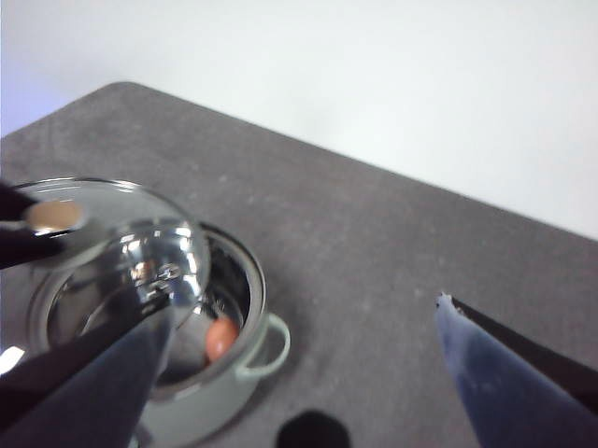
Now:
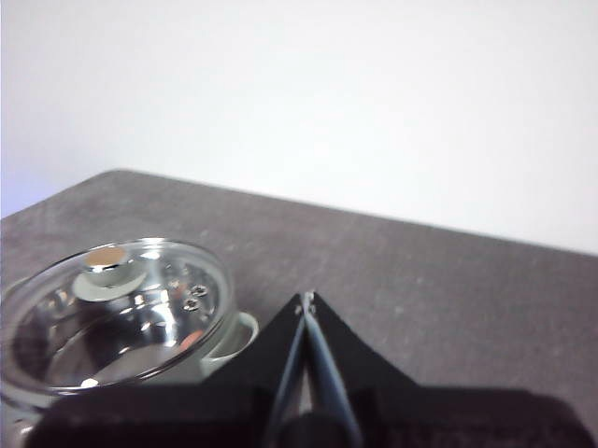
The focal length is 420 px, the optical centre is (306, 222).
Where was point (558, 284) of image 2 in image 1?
[577, 278]
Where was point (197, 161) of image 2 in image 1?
[215, 87]
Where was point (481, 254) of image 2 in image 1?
[506, 234]
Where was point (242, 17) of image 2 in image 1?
out of view
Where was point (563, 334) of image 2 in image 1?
[575, 336]
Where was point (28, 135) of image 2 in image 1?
[25, 29]
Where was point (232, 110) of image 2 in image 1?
[259, 37]
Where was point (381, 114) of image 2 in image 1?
[430, 70]
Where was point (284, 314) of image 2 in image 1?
on the gripper
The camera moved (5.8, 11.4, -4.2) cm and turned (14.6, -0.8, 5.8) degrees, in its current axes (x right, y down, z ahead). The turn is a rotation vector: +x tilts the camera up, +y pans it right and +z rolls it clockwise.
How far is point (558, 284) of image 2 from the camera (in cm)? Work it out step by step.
In image 1: (577, 278)
Lens distortion: small
Without the rotation = (577, 278) rotated by (-14.6, 0.8, -5.8) degrees = (613, 363)
Parallax in y = 363 − 284 = 79 px
Pixels from centre = 363 − 222 = 141 px
Depth = (focal length × move down − pixels from centre × move ahead) / parallax = (420 × 11.4 − 141 × (-4.2)) / 79 = (4788 − (-592.2)) / 79 = 5380.2 / 79 = 68.1 cm
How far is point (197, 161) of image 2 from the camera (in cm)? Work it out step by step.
In image 1: (215, 87)
Lens distortion: small
Without the rotation = (215, 87) rotated by (-14.6, 0.8, -5.8) degrees = (218, 207)
Parallax in y = 207 − 161 = 46 px
Pixels from centre = 207 − 222 = -15 px
Depth = (focal length × move down − pixels from centre × move ahead) / parallax = (420 × 11.4 − (-15) × (-4.2)) / 46 = (4788 − 63) / 46 = 4725 / 46 = 102.7 cm
